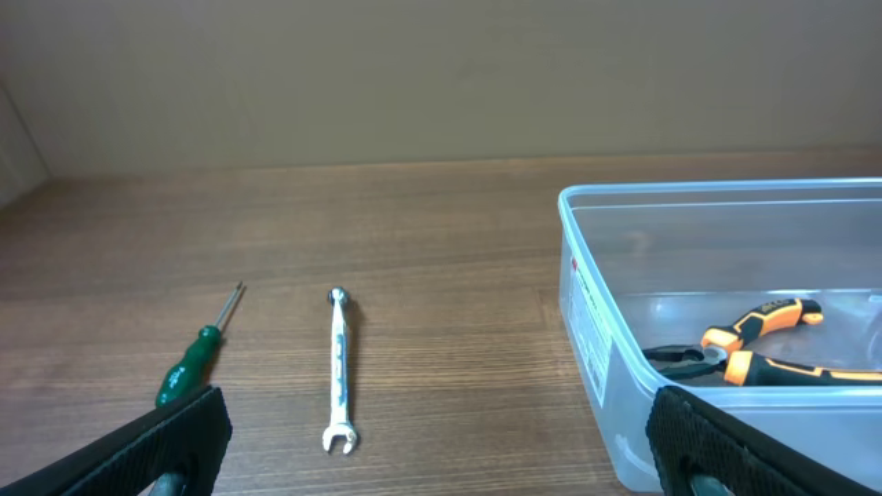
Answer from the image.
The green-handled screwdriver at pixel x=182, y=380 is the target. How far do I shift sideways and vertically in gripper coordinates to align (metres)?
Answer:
left: 0.172 m, down: 0.135 m
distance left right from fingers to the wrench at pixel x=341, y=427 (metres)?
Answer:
left: 0.061 m
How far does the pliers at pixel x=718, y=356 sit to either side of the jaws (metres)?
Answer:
right: 0.181 m
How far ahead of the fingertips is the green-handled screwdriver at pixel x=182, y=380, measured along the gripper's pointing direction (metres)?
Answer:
0.154 m
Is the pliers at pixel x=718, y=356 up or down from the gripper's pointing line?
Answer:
down
